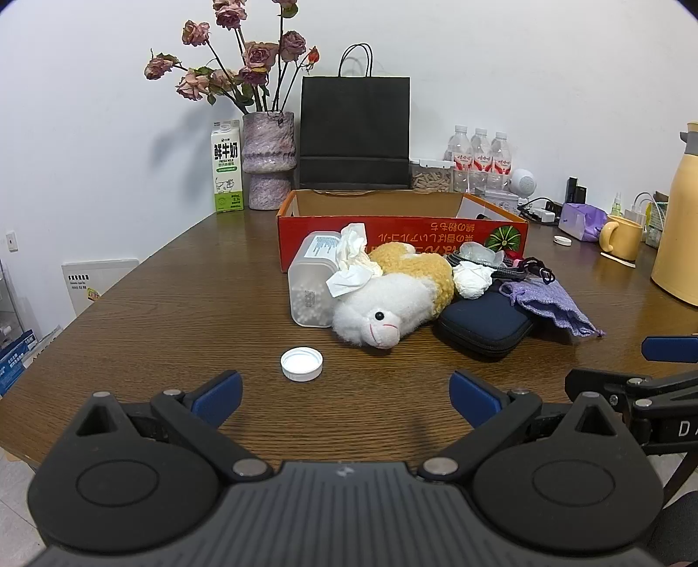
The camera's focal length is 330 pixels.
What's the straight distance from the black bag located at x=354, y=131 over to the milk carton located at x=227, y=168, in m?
0.323 m
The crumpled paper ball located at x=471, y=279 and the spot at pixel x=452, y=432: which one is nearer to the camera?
The spot at pixel x=452, y=432
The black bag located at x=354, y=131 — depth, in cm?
68.9 cm
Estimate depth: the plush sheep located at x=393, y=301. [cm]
24.9 cm
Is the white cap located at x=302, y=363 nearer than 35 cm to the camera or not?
Yep
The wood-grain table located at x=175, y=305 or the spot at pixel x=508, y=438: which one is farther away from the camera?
The wood-grain table located at x=175, y=305
